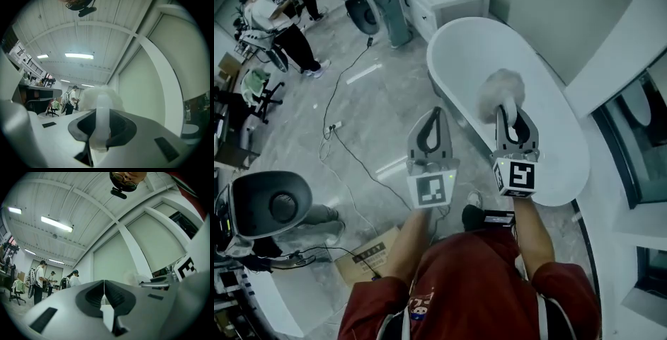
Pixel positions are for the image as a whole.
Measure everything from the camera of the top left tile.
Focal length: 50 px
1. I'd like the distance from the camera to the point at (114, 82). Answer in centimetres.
About 241.8cm from the camera.
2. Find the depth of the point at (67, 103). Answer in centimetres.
169.9cm, roughly.
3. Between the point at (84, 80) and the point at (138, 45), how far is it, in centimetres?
That's roughly 438.9cm.
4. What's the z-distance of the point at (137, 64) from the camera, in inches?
The depth is 47.3in.
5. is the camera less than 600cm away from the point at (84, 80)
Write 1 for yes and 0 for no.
1
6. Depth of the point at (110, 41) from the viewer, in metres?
Approximately 1.340m.
